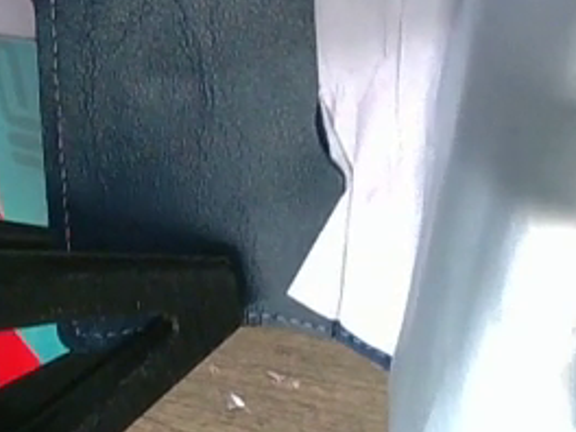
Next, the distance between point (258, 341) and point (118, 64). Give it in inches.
3.1in
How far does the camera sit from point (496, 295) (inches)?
4.5in
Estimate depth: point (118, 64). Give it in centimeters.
14.7cm
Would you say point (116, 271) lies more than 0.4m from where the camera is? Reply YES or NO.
NO
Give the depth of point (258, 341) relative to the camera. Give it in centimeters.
19.9cm
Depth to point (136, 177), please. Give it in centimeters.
15.8cm
